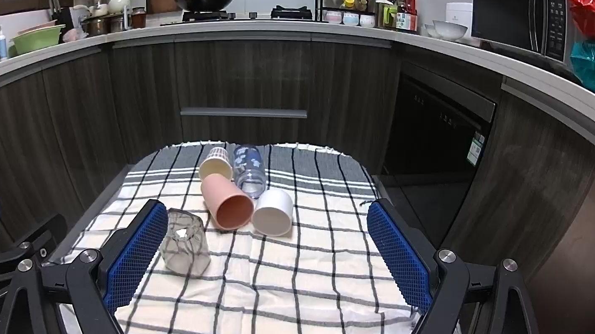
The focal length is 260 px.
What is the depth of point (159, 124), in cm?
118.5
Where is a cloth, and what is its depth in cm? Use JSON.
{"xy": [308, 307], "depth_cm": 28.1}
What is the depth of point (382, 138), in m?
1.140
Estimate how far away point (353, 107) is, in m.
1.096
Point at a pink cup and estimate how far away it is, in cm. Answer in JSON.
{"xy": [232, 209], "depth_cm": 44.0}
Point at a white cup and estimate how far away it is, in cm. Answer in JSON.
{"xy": [274, 211], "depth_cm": 39.4}
